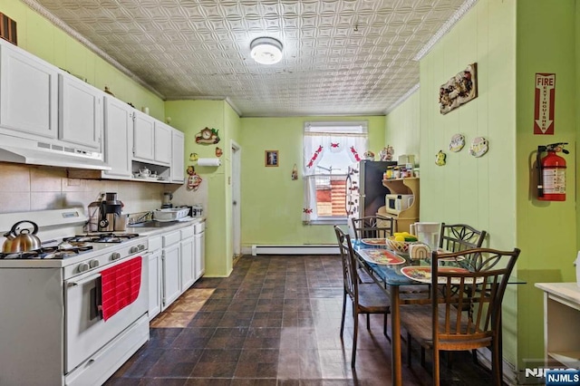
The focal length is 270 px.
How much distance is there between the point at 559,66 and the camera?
5.76ft

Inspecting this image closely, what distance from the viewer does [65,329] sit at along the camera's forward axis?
158 centimetres

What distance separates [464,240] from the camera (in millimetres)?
2164

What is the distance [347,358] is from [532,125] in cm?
205

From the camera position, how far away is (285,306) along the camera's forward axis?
9.89 ft

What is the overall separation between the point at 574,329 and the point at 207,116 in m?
4.18

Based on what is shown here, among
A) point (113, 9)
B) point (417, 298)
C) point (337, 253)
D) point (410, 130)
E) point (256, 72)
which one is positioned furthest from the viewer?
point (337, 253)

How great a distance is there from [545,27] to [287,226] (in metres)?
4.23

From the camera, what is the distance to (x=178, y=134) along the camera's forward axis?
3824mm

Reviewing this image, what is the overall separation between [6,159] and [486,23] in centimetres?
327

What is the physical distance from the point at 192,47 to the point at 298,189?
10.2ft

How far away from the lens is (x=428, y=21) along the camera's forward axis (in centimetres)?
230

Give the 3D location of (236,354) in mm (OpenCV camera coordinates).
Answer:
(-417, 1272, 2150)

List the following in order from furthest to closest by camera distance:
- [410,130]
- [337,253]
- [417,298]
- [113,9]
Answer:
[337,253]
[410,130]
[113,9]
[417,298]

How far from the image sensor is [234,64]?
121 inches

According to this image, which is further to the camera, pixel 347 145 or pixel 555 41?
pixel 347 145

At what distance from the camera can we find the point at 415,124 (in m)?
3.87

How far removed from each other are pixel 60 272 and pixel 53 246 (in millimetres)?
488

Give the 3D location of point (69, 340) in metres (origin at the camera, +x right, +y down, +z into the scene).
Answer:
(-1.29, 0.86, 1.60)

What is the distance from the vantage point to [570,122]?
1747 mm

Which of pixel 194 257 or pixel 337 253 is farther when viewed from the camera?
pixel 337 253

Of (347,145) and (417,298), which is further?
(347,145)

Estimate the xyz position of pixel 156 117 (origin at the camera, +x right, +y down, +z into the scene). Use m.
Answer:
(-1.88, -1.07, 3.85)
